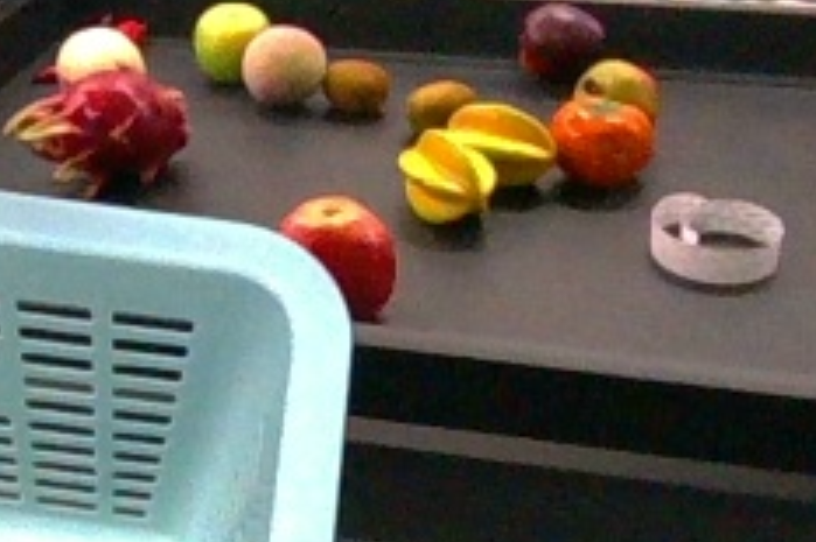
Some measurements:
If every pixel's x is replaced by image width minus x, does the dragon fruit located at [110, 127] then sit to the left or right of the red apple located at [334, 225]? -> right
Which direction, left or right from the camera's perspective, does the dragon fruit located at [110, 127] travel if someone pushes it directly toward the red apple? -> right
In pixel coordinates with the origin at the top-left and y increasing downward, which has the smaller y value: the dragon fruit located at [110, 127] or the red apple? -> the dragon fruit
